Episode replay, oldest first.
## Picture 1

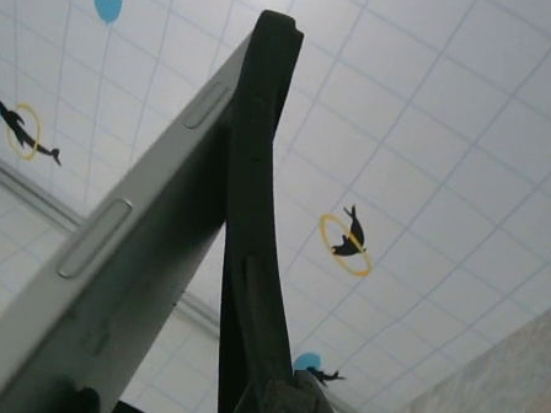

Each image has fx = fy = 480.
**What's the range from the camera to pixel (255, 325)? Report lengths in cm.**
8.5 cm

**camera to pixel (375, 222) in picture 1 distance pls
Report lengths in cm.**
63.5 cm

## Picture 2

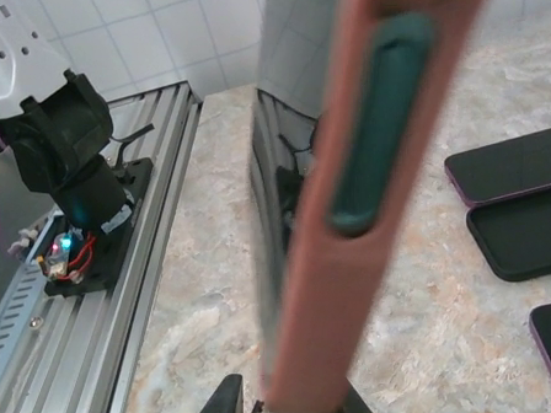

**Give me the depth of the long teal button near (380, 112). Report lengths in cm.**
4.3 cm

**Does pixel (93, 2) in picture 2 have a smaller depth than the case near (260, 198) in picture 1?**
No

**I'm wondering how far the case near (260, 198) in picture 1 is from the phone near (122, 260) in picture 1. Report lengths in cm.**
2.9 cm

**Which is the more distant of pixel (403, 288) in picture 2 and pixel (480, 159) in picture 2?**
Pixel (480, 159) in picture 2

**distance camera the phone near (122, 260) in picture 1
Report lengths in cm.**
9.0 cm

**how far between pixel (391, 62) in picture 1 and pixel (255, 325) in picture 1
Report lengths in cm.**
48.4 cm

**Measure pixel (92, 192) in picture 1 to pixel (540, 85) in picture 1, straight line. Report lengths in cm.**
71.9 cm

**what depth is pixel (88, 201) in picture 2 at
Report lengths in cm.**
45.1 cm

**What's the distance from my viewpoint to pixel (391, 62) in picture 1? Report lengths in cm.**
51.9 cm

